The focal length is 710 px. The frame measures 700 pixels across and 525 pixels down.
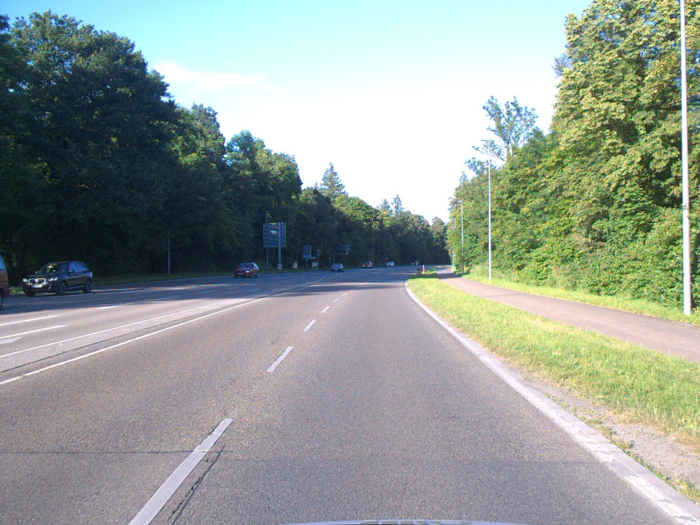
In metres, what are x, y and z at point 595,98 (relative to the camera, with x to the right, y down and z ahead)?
(9.81, -6.24, 27.82)

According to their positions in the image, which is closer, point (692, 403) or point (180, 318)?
point (692, 403)

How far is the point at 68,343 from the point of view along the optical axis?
13350 millimetres

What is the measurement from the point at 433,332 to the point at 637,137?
18849 millimetres

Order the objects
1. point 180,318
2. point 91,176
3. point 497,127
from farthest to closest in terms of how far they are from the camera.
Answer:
point 497,127 → point 91,176 → point 180,318

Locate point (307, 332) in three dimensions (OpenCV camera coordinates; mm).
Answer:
(-921, 1452, 15435)

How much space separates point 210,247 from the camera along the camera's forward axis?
258 feet

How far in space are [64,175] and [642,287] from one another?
37.4 meters

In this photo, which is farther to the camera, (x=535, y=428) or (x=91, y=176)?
(x=91, y=176)

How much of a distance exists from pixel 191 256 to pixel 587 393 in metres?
74.6

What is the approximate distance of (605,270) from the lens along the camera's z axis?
26956 mm

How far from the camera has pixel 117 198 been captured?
48.5m

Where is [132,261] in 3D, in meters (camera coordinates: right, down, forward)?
(-20.73, -0.12, 68.48)

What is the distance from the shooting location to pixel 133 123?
50.2 meters

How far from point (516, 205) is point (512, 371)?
45939 mm

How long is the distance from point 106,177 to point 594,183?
3153 cm

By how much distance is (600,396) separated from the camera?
26.8ft

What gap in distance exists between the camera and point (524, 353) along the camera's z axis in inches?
456

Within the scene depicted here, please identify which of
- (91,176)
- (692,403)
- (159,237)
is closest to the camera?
(692,403)

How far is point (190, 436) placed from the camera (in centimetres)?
626

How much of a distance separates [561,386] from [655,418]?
6.49 feet

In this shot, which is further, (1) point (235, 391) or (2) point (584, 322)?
(2) point (584, 322)

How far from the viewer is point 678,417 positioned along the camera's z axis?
6.83m
